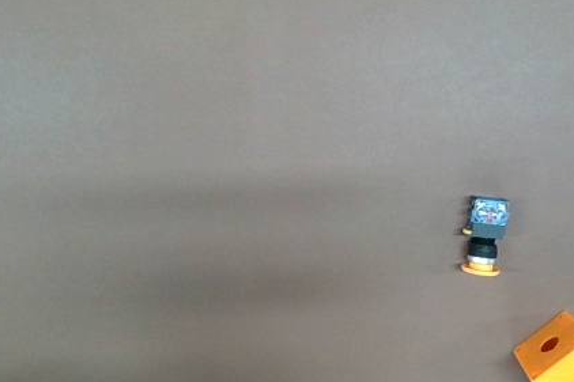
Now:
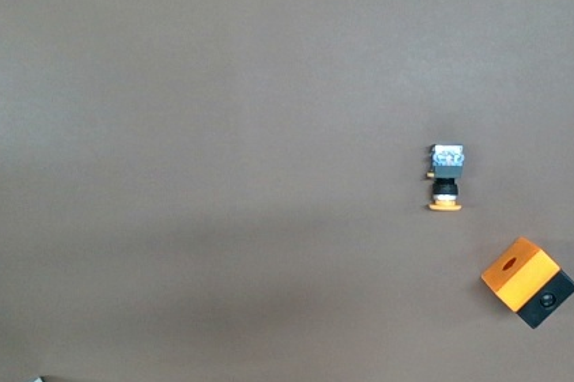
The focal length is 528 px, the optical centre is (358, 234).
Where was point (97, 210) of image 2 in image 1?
[80, 233]
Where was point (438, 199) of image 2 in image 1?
[473, 261]
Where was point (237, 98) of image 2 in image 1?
[249, 121]
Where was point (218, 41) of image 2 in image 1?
[232, 53]
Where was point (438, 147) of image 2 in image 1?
[479, 201]
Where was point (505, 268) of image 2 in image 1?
[544, 349]
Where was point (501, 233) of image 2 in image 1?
[542, 304]
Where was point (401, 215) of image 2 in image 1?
[428, 273]
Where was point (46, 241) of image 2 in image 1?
[21, 262]
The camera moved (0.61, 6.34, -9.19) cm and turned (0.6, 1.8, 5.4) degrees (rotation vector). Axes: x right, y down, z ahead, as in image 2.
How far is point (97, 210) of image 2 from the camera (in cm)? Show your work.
Same point in image 1: (80, 233)
Lens distortion: small
With the camera's turn undone = (80, 233) rotated by (-0.6, -1.8, -5.4) degrees = (60, 266)
Disparity in y = 266 − 210 = 56 px
Pixels from centre = 266 − 234 = 32 px
Depth = (focal length × move down − pixels from centre × move ahead) / disparity = (528 × 6.34 − 32 × (-9.19)) / 56 = (3347.52 − (-294.08)) / 56 = 3641.6 / 56 = 65.0 cm
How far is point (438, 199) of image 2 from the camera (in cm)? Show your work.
Same point in image 1: (473, 261)
Lens distortion: small
With the camera's turn undone = (473, 261) rotated by (-0.6, -1.8, -5.4) degrees = (458, 256)
Disparity in y = 256 − 199 = 57 px
Pixels from centre = 256 − 234 = 22 px
Depth = (focal length × move down − pixels from centre × move ahead) / disparity = (528 × 6.34 − 22 × (-9.19)) / 57 = (3347.52 − (-202.18)) / 57 = 3549.7 / 57 = 62.3 cm
